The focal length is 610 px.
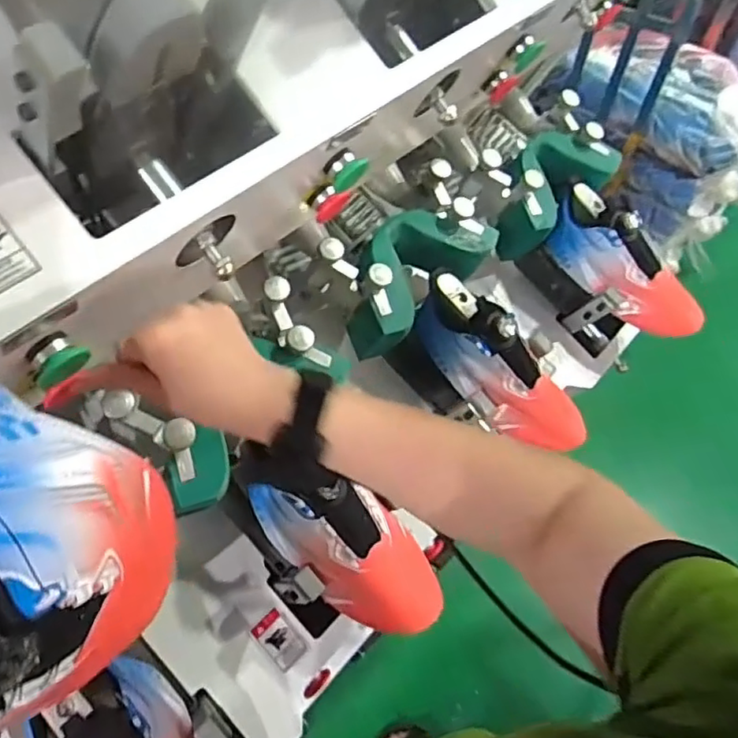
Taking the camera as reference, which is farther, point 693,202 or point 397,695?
point 693,202

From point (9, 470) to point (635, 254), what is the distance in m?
0.819

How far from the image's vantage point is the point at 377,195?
777mm

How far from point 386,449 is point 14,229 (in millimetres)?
261

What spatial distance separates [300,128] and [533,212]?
452 mm

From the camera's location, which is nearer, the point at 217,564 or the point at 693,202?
the point at 217,564

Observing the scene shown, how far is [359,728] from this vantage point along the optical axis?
1.298 metres

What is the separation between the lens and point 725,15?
1.500m

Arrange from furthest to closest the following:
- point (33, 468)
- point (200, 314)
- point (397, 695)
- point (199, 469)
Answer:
point (397, 695), point (199, 469), point (200, 314), point (33, 468)

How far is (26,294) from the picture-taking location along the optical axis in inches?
13.50

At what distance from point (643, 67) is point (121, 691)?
4.926 ft

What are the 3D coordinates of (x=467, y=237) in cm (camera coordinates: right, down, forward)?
(12.0, -16.3, 76.4)

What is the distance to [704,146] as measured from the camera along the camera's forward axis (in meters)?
1.423

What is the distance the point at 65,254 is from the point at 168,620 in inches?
16.32

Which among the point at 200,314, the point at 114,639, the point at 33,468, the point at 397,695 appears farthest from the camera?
the point at 397,695

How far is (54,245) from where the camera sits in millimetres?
354

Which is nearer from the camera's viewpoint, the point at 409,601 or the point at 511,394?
the point at 409,601

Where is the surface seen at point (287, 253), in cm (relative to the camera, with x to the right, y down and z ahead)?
(-10.9, -15.4, 80.0)

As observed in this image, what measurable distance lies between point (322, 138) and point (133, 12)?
174 mm

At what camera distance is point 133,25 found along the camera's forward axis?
0.316 meters

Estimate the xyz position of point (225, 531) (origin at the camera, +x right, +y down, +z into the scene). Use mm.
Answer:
(-158, 179, 665)

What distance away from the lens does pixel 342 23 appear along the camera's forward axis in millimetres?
487

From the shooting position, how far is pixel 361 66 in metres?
0.489
